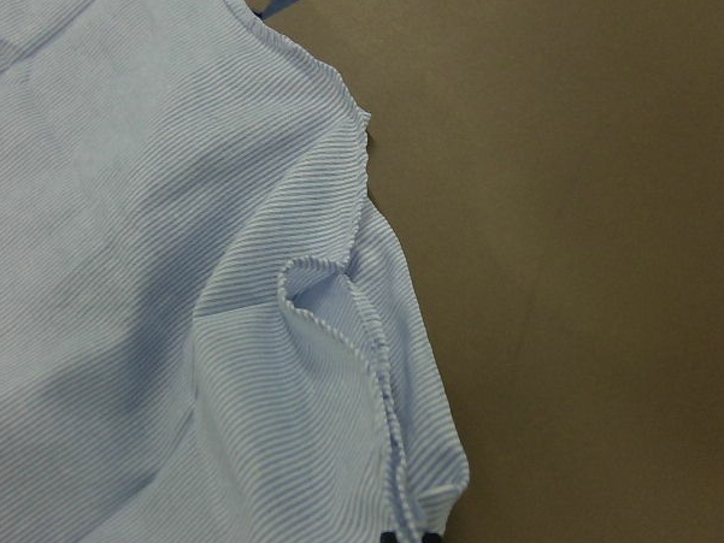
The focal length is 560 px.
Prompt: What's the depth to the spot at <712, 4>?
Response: 11.0in

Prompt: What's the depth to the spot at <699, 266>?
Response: 9.6in

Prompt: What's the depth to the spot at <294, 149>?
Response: 10.5in

